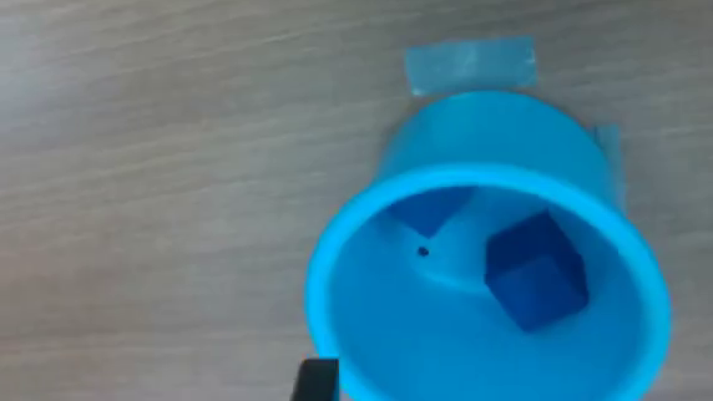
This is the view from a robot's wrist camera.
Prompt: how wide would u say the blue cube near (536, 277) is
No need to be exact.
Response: 3cm

